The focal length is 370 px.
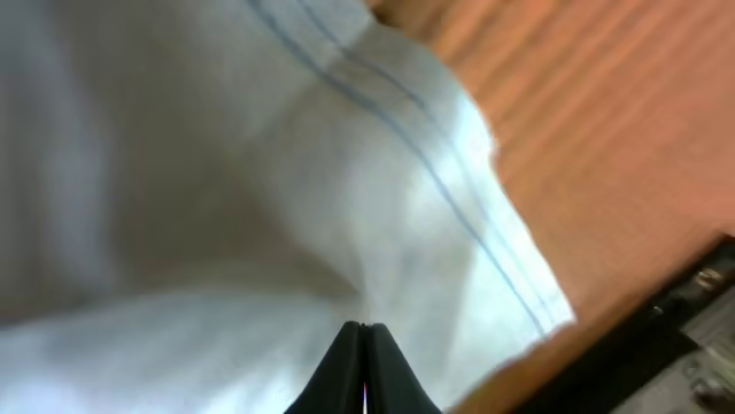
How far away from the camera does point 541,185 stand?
0.376 feet

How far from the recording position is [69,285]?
77mm

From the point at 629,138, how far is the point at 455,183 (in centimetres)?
6.5

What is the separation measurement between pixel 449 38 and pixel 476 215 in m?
0.052

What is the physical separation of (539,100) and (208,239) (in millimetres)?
89

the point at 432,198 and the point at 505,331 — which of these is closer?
the point at 432,198

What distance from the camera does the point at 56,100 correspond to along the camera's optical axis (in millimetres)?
61

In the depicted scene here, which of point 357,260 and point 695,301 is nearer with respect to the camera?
point 357,260

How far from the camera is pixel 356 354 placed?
0.246ft

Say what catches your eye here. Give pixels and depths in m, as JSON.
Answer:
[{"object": "hem", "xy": [427, 173], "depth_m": 0.096}]

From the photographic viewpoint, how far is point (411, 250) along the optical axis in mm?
109

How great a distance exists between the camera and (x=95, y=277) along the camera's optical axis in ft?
0.256

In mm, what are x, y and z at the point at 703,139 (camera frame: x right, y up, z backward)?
(122, 24, -133)

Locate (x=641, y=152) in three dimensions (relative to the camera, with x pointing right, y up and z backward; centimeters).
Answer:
(9.3, 1.8, -12.4)

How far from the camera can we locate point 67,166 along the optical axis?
0.066 metres

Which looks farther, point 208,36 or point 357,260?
point 357,260

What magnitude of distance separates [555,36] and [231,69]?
0.075 metres

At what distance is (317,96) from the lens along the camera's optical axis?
0.249 feet
